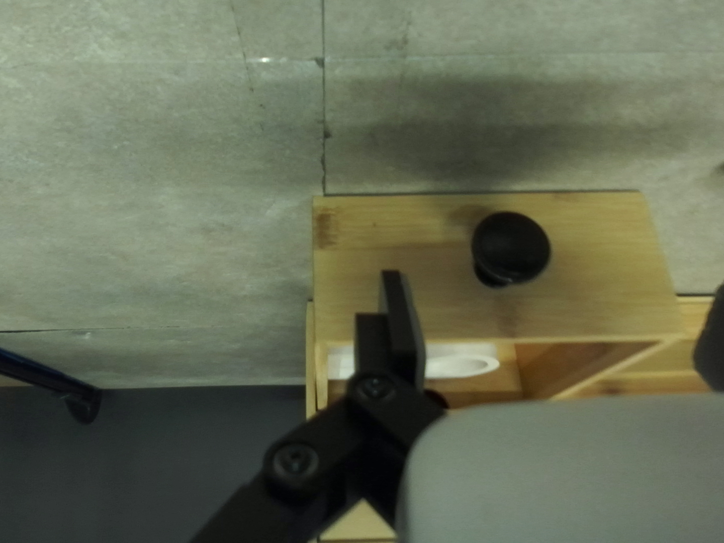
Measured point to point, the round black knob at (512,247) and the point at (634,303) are 0.063 m apart.
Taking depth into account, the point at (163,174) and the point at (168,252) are 0.086 m apart.
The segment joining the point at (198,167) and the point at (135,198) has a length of 0.043 m.
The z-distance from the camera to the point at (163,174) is 0.225 m.
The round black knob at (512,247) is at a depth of 0.210 m.
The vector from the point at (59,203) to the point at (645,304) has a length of 0.262 m.
